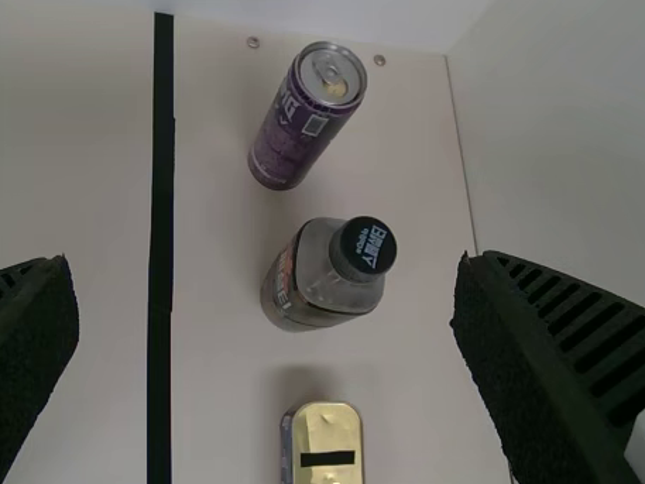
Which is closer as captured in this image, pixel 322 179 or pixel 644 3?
pixel 644 3

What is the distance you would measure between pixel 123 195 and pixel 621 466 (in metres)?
0.458

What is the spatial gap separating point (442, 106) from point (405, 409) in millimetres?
327

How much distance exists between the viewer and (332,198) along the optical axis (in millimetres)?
535

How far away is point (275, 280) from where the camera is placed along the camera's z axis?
1.383 ft

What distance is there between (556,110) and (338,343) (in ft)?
0.908

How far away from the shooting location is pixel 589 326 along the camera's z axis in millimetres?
87

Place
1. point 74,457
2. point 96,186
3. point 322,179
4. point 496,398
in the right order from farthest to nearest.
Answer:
1. point 322,179
2. point 96,186
3. point 74,457
4. point 496,398

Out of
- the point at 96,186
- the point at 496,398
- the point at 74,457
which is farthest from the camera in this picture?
the point at 96,186

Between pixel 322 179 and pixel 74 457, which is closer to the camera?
pixel 74 457

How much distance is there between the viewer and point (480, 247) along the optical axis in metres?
0.573

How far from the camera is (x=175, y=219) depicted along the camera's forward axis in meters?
0.478

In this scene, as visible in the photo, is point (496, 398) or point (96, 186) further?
point (96, 186)

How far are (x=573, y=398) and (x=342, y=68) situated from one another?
0.352 metres

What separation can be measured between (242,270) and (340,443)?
165 millimetres

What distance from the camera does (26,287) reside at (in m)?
0.096

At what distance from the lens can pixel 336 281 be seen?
358 mm

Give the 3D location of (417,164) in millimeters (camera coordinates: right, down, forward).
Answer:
(98, -81, 580)

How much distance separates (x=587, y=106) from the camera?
1.473ft

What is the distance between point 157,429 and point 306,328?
13.9cm

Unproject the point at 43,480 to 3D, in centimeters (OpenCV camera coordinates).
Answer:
(-19.9, 17.0, 38.9)

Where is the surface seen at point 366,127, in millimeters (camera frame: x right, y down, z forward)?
(45, -118, 572)

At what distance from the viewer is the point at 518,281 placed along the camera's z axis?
3.99 inches
